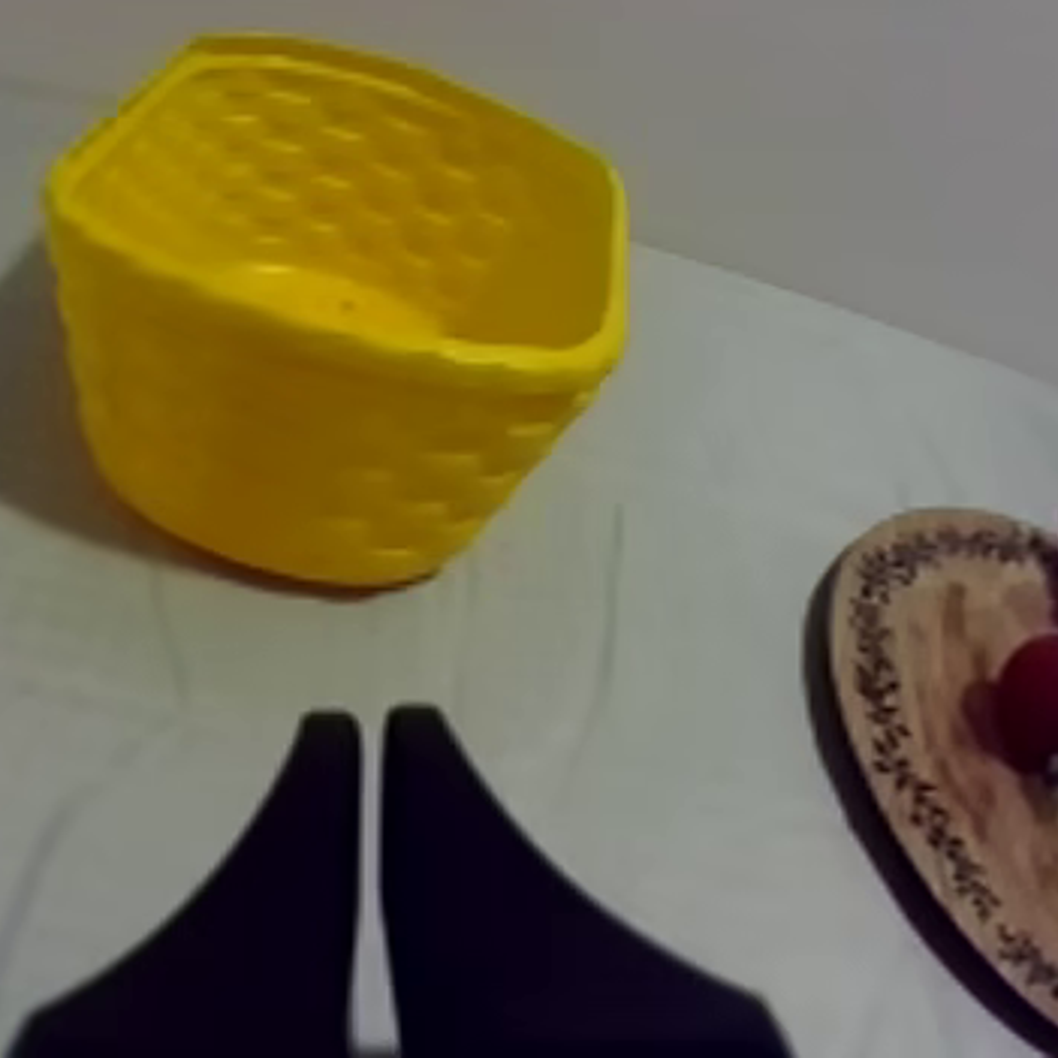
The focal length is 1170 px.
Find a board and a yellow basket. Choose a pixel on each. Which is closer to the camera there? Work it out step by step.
Board: at (938, 583), depth: about 49.5 cm
Yellow basket: at (342, 233), depth: about 54.6 cm
Compare the depths: 49.5 < 54.6
Answer: board
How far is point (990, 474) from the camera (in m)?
0.61
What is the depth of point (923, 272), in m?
0.70
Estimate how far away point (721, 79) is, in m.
0.64
